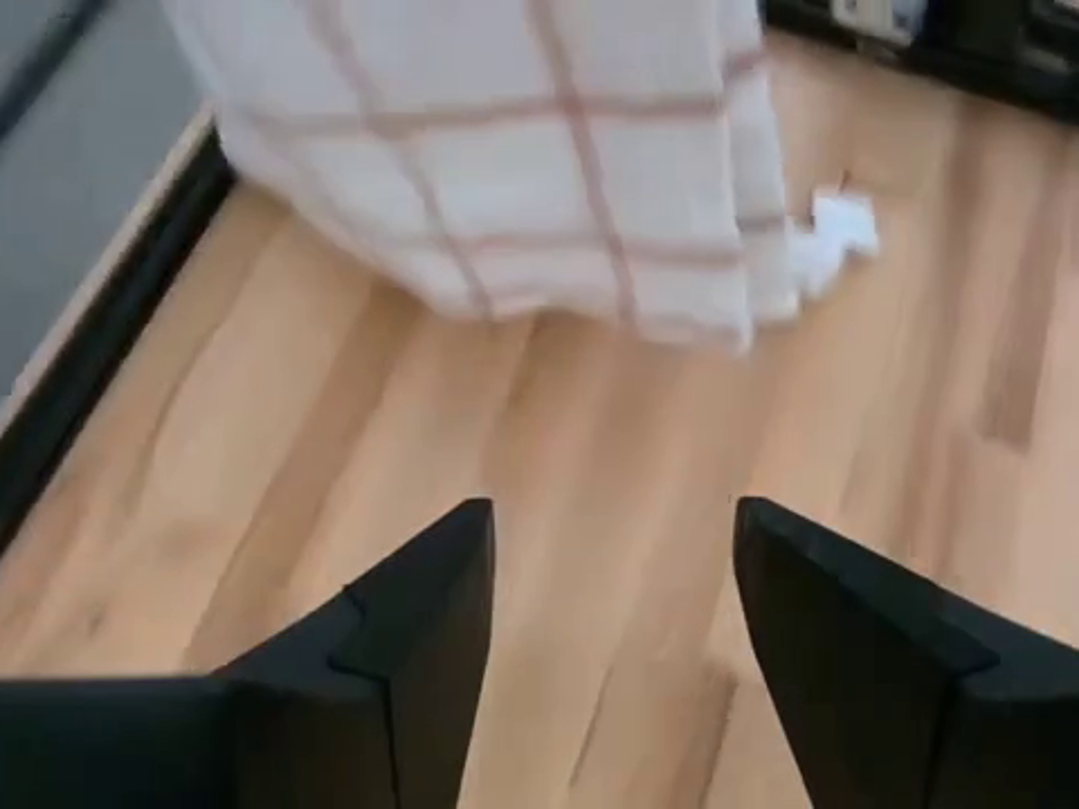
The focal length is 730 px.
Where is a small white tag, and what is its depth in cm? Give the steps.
Location: (837, 225)
Opposite edges: (814, 223), (875, 223)
Apparent span = 875 − 814 = 61 px
Real span ≈ 3.3 cm
Depth = focal length × real span / apparent span = 730 × 3.3 / 61 = 39.5 cm
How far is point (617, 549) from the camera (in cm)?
33.4
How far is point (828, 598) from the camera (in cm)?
7.8
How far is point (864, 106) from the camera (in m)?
0.422
